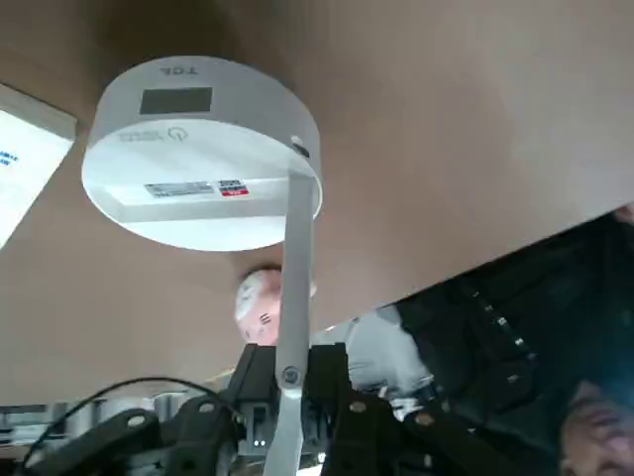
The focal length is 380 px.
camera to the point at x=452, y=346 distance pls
0.778 metres.
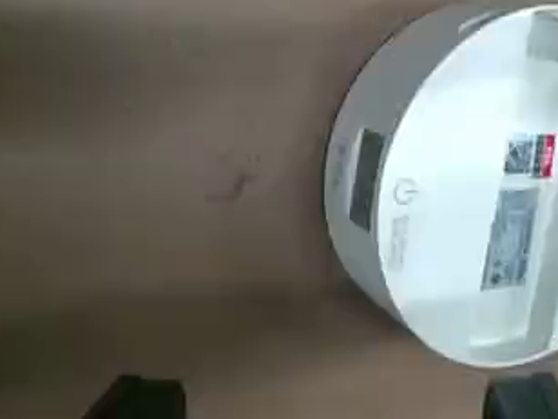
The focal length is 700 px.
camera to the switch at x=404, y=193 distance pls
0.192 metres.
